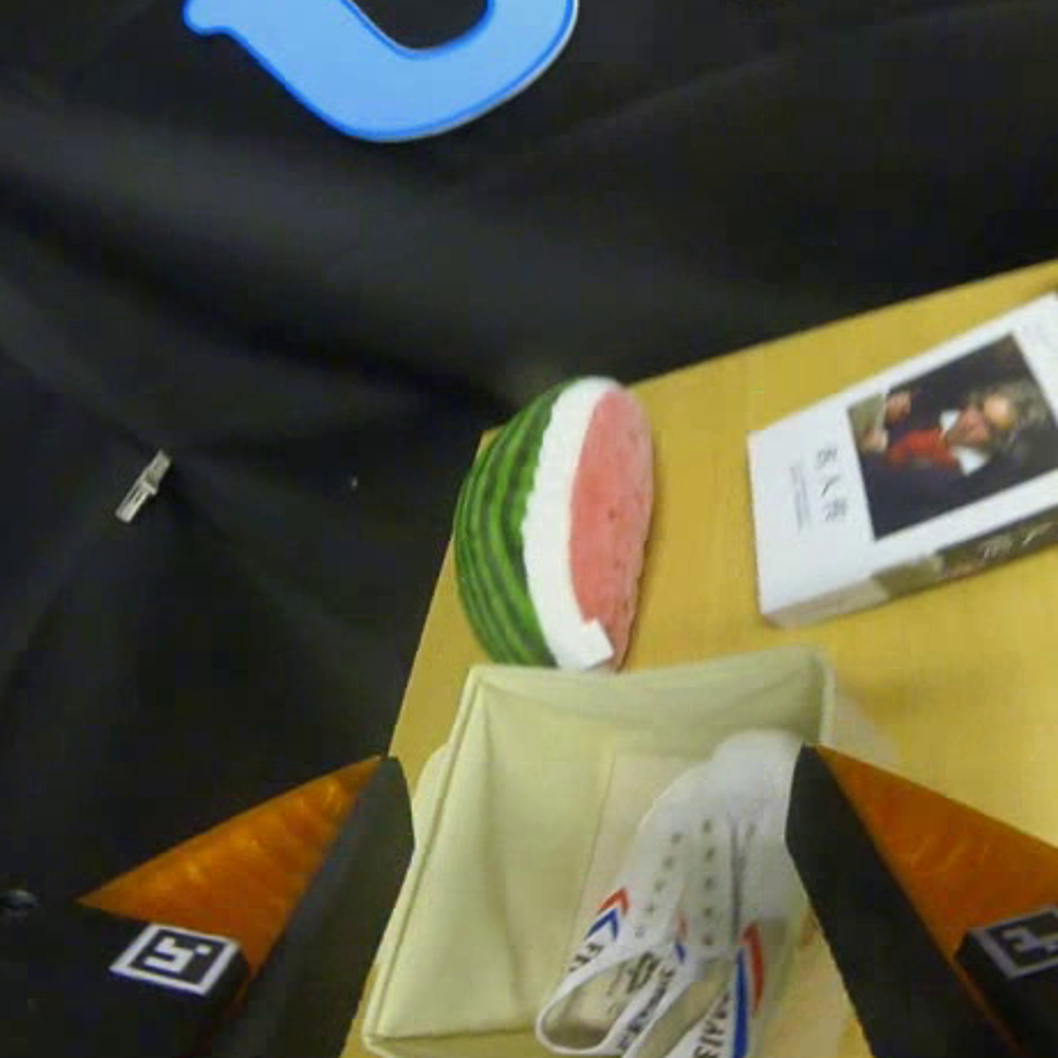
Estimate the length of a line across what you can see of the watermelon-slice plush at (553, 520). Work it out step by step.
Real span ≈ 14.5 cm
Edge pixels: (459, 510), (646, 531)
Apparent span = √((646 − 459)² + (531 − 510)²) = 188 px
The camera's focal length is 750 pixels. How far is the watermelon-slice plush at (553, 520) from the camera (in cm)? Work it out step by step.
Distance from the camera = focal length × real span / apparent span = 750 × 14.5 / 188 = 57.8 cm
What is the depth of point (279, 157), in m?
0.66
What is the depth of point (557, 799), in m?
0.42
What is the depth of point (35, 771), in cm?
65.6
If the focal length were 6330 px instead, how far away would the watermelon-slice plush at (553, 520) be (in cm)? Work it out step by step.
Distance from the camera = focal length × real span / apparent span = 6330 × 14.5 / 188 = 488.2 cm
